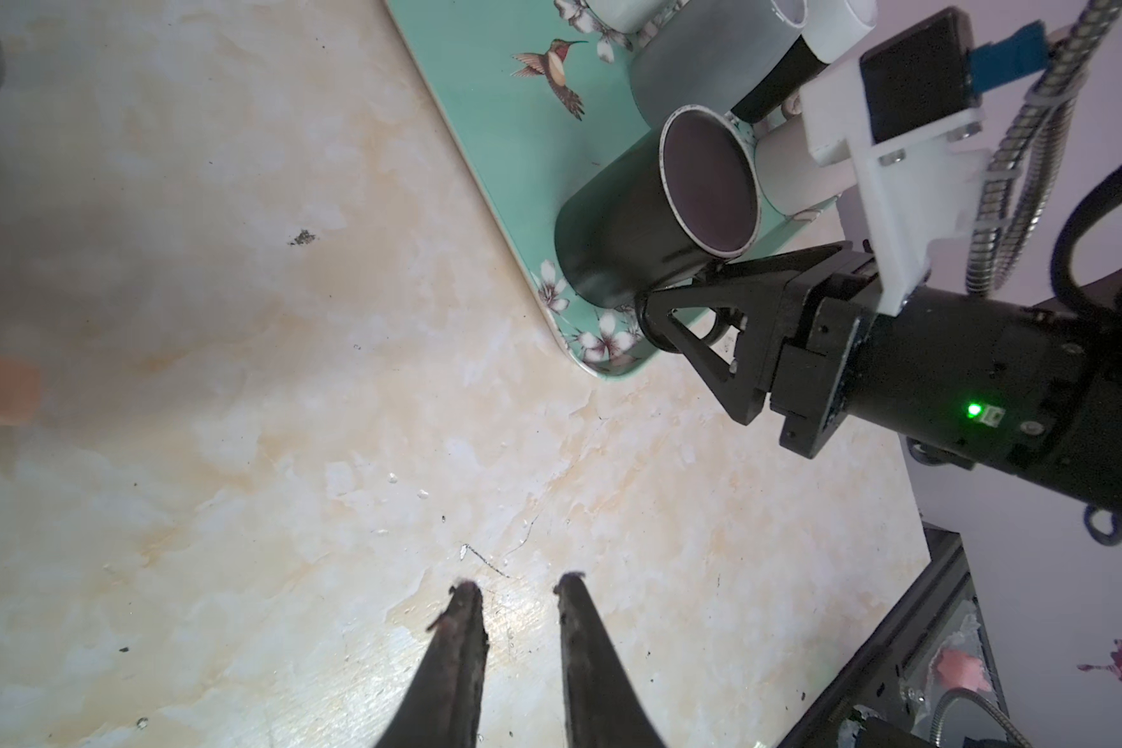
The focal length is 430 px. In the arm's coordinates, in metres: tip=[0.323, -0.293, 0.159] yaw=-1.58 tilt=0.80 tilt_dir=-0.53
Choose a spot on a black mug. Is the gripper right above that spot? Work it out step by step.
Black mug: pixel (627, 225)
Spot straight below the gripper: (512, 611)
Error right in the picture ≈ 0.112 m
Error up in the picture ≈ 0.150 m
Picture right, in the arm's axes = (cos(yaw), sin(yaw)) = (cos(-1.58), sin(-1.58)) = (-0.009, -1.000)
Picture up, in the arm's axes = (-sin(yaw), cos(yaw)) = (1.000, -0.009)
Move = error right × picture right + error up × picture up = 0.112 × (-0.009, -1.000) + 0.150 × (1.000, -0.009) = (0.149, -0.113) m
New position = tip + move = (0.323, -0.293) + (0.149, -0.113) = (0.472, -0.406) m
Length of the move = √(0.149² + (-0.113)²) = 0.187 m
Lined up (within 0.02 m)? 0.187 ≥ 0.02, so no
